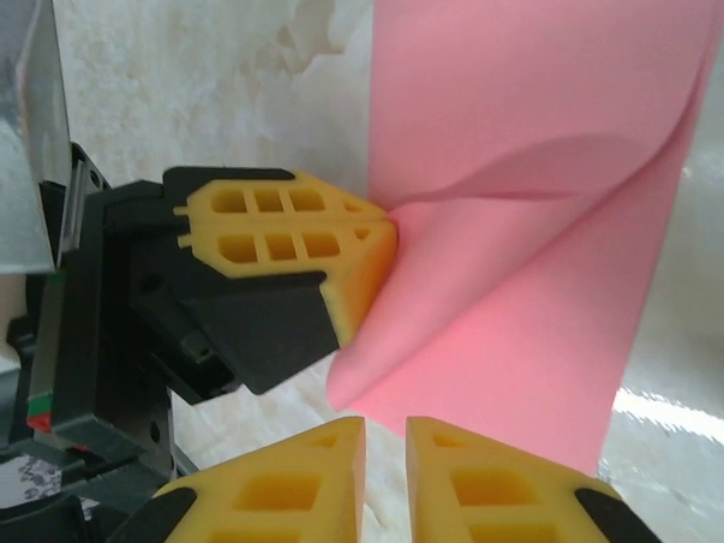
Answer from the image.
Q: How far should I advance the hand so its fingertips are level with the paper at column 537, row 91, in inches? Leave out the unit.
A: 2.1
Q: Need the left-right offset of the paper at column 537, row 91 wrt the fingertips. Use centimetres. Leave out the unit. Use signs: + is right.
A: +3.7
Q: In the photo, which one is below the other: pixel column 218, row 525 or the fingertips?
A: pixel column 218, row 525
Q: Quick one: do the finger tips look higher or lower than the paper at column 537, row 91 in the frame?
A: lower
